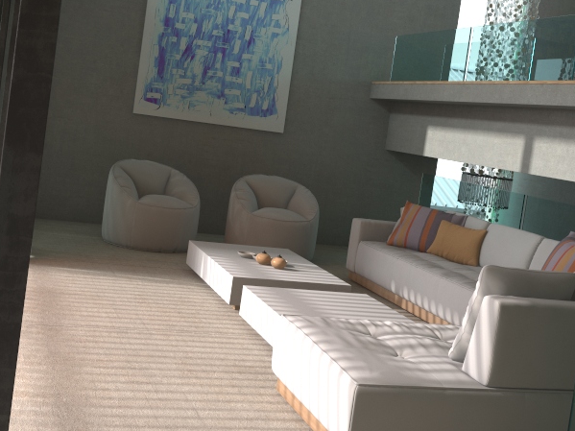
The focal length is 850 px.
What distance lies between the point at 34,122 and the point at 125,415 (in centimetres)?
160

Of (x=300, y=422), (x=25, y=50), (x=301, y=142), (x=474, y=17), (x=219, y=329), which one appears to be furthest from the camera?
(x=474, y=17)

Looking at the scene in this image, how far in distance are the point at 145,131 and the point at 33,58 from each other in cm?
658

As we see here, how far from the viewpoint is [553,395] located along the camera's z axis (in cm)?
372

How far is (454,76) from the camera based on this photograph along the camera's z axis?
8534mm

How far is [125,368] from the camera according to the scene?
4.38 metres

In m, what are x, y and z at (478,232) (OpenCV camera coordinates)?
(1.59, 0.14, 7.14)

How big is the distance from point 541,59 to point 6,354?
570cm

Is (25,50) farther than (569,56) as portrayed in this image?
No

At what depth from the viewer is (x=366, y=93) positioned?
9.90m

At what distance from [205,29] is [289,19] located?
97 centimetres

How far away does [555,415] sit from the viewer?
3.72 m

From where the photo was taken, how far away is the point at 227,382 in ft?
14.4

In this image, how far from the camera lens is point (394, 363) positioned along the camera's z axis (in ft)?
12.1

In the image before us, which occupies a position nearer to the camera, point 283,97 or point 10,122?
point 10,122

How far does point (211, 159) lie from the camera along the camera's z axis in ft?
30.9

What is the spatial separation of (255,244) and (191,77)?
2.20m

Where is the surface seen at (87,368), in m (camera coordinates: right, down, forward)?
(-1.00, 0.76, 4.30)

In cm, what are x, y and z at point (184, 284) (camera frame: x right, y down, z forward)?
(-80, 53, 663)

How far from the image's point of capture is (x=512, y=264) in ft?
21.8

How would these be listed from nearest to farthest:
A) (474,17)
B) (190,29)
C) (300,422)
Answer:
1. (300,422)
2. (190,29)
3. (474,17)

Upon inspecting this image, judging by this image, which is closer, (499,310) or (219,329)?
(499,310)

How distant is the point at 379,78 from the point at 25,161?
25.1 feet
